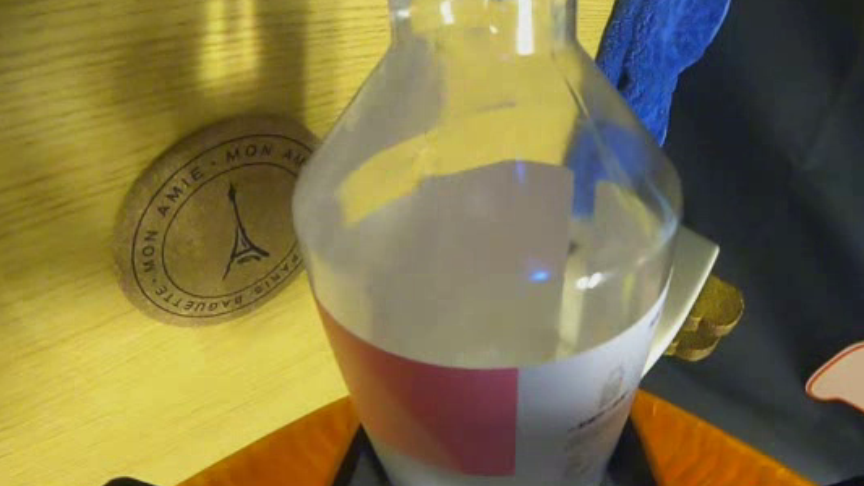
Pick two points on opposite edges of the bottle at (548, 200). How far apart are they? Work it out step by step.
Actual size ≈ 5.7 cm
Endpoints: (320, 146), (676, 231)
Size in the image = √((676 - 320)² + (231 - 146)²) = 366 px
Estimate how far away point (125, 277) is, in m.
0.153
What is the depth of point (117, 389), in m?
0.188
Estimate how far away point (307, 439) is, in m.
0.107
